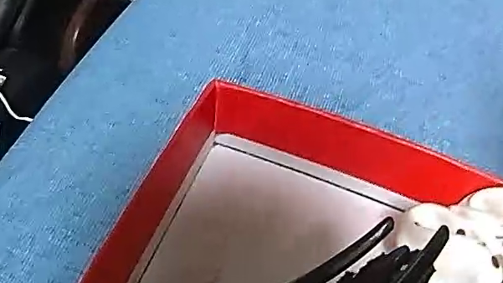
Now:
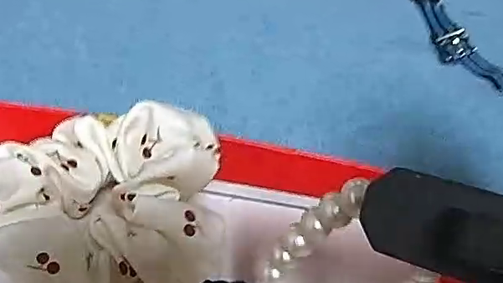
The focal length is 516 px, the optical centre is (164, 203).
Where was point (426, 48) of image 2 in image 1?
out of view
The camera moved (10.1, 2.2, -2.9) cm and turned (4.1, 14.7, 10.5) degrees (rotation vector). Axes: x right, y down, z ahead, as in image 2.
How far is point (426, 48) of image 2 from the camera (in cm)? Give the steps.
Same point in image 1: out of view, so can't triangulate
Depth by eye: about 32.2 cm
